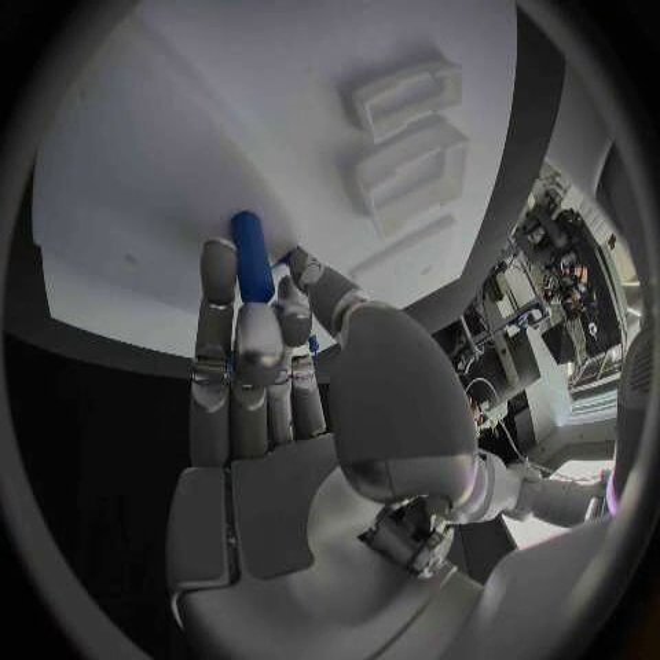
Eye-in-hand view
More than 8 cm between the camera and the point at (x=393, y=264)? Yes or no? Answer: yes
Say the depth of the point at (x=260, y=139). Report lengths in cm. Just the number. Answer: 6.7
Identify whichever of the point at (x=195, y=178) and the point at (x=359, y=250) lies farther from the camera. Answer: point at (x=359, y=250)
quick q: the point at (x=352, y=186) under 4.4 cm from the cam? Yes or no? Answer: no
Can you tell how far the point at (x=279, y=187) is from the camera (cm)? Just the number. Answer: 9.2
What's the depth to the point at (x=360, y=219) (cm)? Just the number. Answer: 12.9
What distance is there between the point at (x=195, y=178) and the point at (x=260, y=139) (cm)? Just the number. Answer: 3.5
Distance from the point at (x=359, y=250) to the point at (x=393, y=264) (cm)? Just the number. Answer: 4.2
